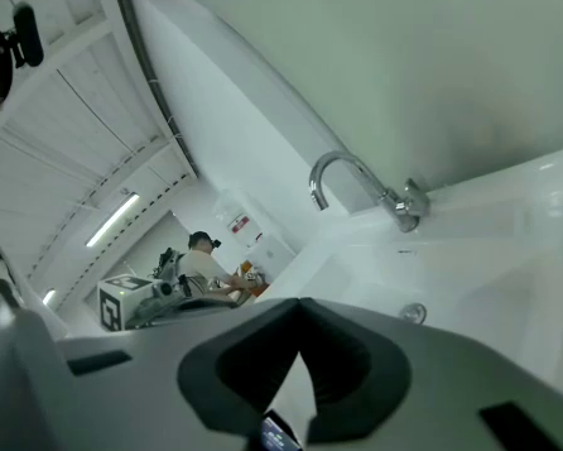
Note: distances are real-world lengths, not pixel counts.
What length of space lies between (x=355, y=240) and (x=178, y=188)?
371.3cm

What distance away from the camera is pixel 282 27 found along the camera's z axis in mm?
396

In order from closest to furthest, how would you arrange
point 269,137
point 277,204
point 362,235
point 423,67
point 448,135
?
point 423,67
point 448,135
point 362,235
point 269,137
point 277,204

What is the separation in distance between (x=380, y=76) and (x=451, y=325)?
22.48 inches

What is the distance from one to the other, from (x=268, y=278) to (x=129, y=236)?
10.472 ft

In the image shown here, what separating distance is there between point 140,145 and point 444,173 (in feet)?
10.261

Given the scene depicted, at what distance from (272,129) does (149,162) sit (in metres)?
2.578

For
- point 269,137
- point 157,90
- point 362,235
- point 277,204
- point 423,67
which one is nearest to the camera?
point 423,67

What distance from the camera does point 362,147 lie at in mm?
561

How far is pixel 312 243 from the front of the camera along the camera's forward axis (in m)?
0.828

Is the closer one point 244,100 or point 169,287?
point 169,287

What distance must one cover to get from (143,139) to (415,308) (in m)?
3.097

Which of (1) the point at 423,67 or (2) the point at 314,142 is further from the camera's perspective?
(2) the point at 314,142

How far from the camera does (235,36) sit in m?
0.538

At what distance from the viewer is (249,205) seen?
71.71 inches

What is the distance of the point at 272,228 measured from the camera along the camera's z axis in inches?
72.75

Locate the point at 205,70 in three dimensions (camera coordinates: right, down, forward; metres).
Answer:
(-0.342, -0.651, 0.637)

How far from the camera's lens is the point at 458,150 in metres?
0.325

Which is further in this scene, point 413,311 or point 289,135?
point 289,135

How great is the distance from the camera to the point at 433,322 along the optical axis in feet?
1.017

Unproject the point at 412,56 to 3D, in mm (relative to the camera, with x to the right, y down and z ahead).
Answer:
(269, -350, 252)

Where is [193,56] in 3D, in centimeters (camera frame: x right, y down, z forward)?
(-40.4, -72.4, 61.4)

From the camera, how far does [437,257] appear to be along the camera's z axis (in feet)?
1.005
